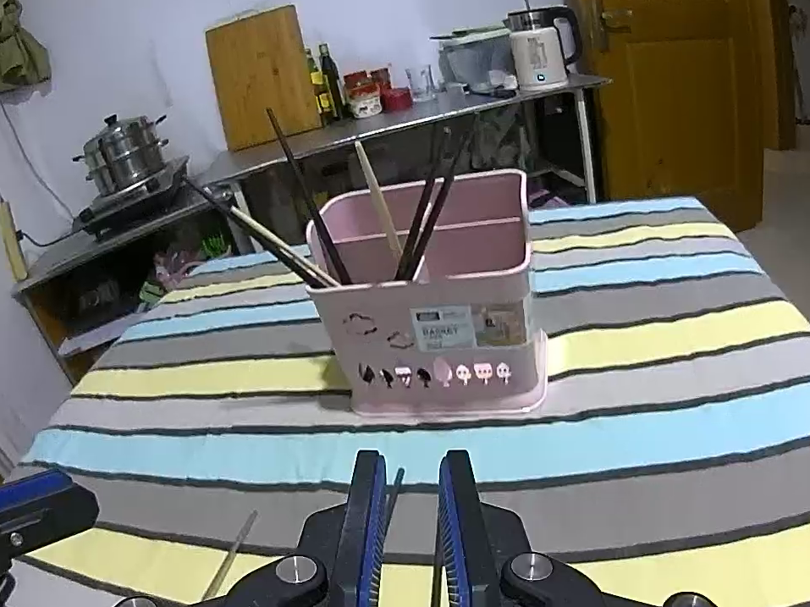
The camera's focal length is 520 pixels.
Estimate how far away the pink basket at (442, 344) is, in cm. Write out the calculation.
True span: about 13.9 cm
Opposite edges: (319, 314), (531, 288)
Span in the image = sqrt((531 - 319)^2 + (314 - 288)^2) = 214 px
Depth = focal length * true span / span in the image = 520 * 13.9 / 214 = 33.8 cm
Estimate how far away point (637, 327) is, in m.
0.385
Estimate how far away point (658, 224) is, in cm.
54.5
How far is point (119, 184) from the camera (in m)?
1.284
